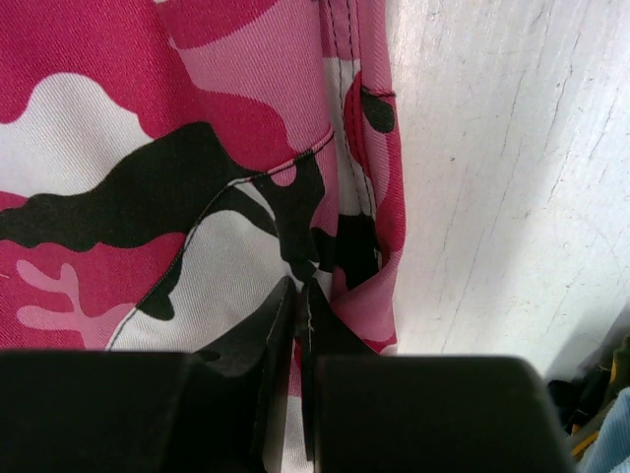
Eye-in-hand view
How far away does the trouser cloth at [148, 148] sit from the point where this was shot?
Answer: Maybe 117 mm.
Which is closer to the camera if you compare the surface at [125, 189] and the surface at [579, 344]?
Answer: The surface at [125, 189] is closer.
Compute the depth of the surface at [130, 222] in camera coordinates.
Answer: Close to 126 mm.
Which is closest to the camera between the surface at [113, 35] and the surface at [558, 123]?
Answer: the surface at [113, 35]
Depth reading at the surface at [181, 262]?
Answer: I'd say 136 mm.
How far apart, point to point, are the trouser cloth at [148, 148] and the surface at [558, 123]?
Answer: roughly 129 mm
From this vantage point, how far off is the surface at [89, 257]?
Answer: The depth is 130 mm.
